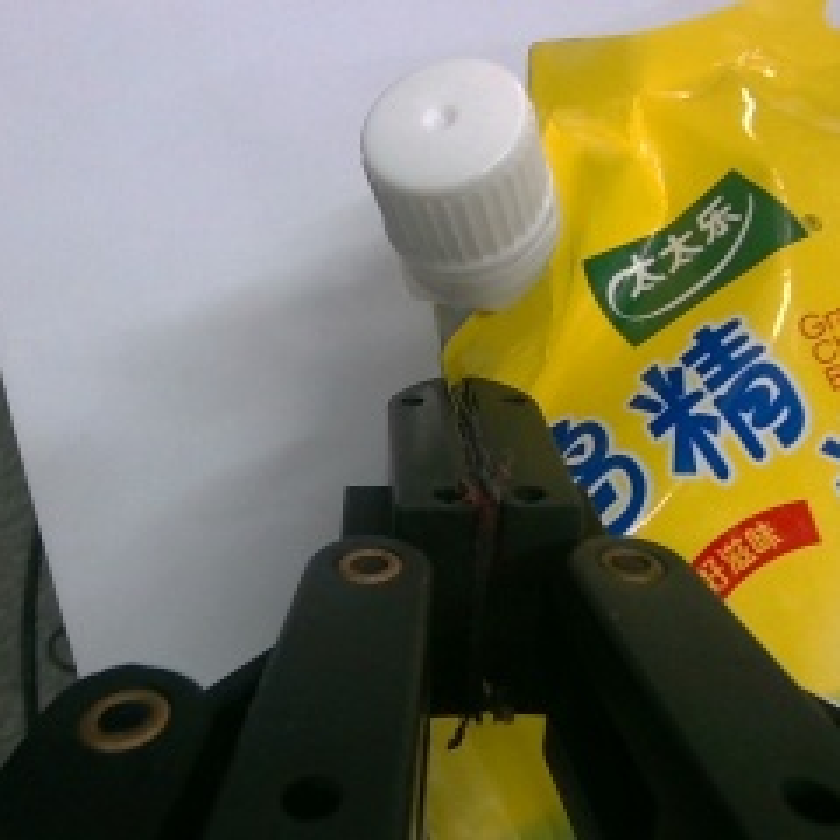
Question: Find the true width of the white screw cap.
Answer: ~2.1 cm

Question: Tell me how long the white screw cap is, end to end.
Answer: ~3.1 cm

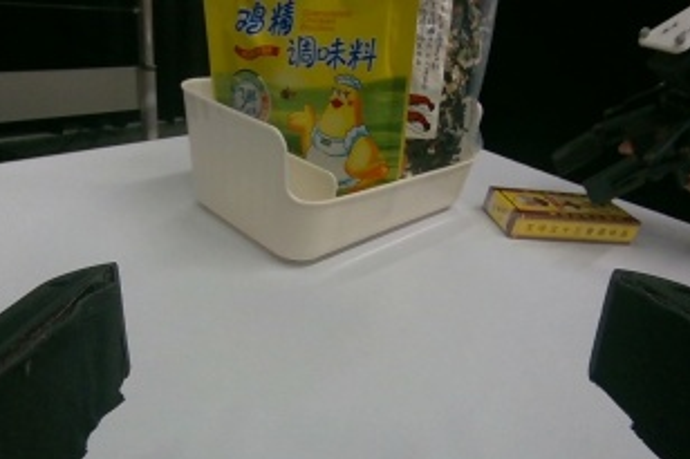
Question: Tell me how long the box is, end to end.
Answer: ~13.3 cm

